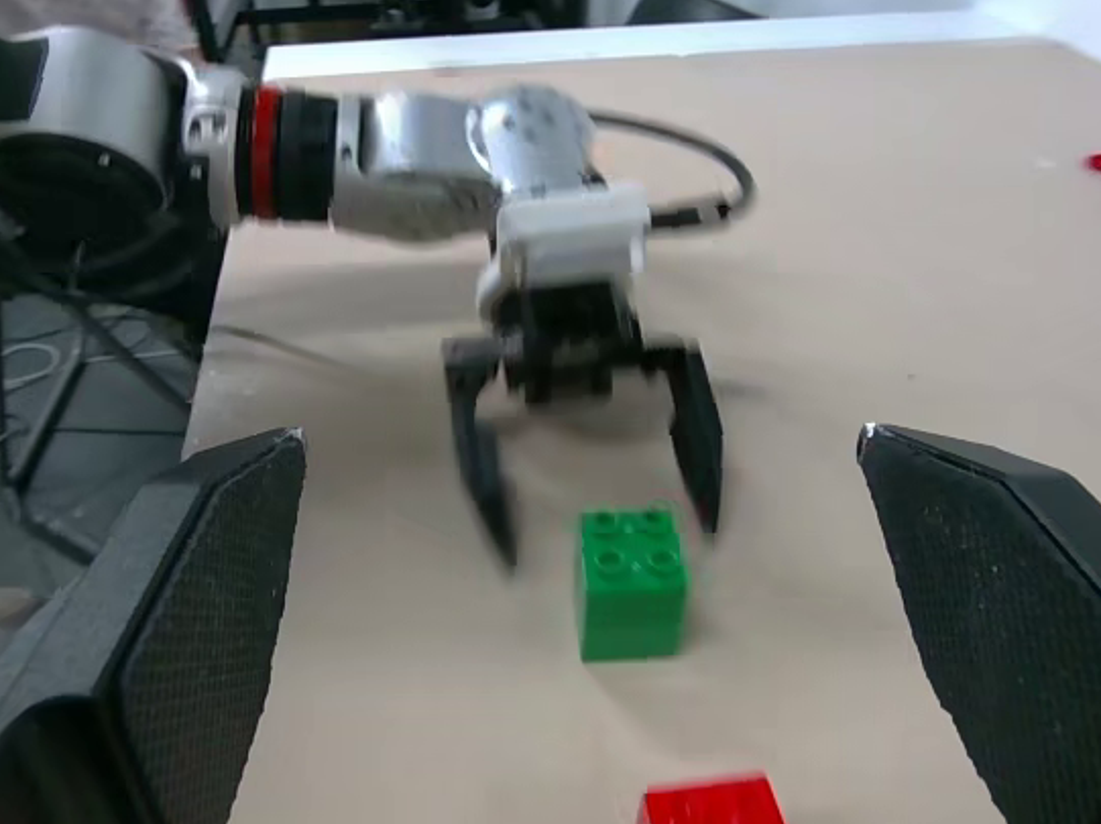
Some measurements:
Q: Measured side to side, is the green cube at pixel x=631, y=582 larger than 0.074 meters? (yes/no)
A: No.
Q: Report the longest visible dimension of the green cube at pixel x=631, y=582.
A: Maybe 0.046 meters.
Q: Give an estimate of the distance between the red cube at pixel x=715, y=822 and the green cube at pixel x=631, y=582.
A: Around 0.066 meters, point to point.
